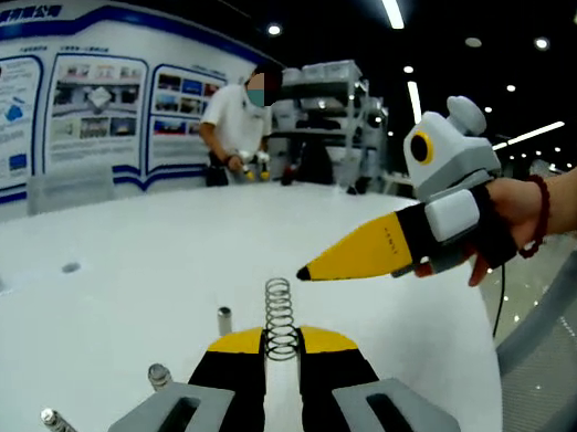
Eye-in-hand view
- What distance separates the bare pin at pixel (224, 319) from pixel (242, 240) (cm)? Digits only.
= 33.9
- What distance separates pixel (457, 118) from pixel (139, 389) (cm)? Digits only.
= 34.3
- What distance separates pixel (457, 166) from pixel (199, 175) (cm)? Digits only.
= 264.7
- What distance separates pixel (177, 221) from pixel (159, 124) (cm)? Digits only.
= 184.6
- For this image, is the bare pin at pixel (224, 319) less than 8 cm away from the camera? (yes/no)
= no
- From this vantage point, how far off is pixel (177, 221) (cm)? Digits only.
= 60.0
